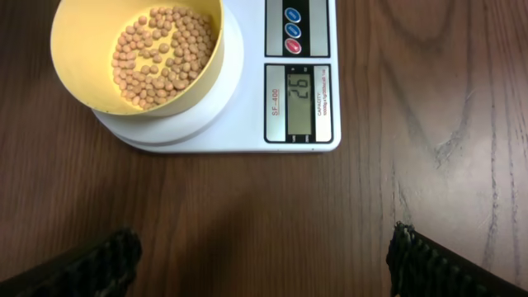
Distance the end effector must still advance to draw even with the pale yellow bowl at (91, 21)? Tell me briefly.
14.9 centimetres ahead.
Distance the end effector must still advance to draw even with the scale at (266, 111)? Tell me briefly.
13.8 centimetres ahead.
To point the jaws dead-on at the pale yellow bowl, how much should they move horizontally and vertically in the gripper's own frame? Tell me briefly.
Approximately 13.1 centimetres to the left and 7.0 centimetres up.
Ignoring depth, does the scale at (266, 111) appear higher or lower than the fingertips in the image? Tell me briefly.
The scale at (266, 111) is higher in the image.
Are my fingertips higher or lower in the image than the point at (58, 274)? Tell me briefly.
The fingertips are higher in the image.
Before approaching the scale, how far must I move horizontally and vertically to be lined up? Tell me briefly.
Adjust 0.1 centimetres to the right and 0.3 centimetres up.
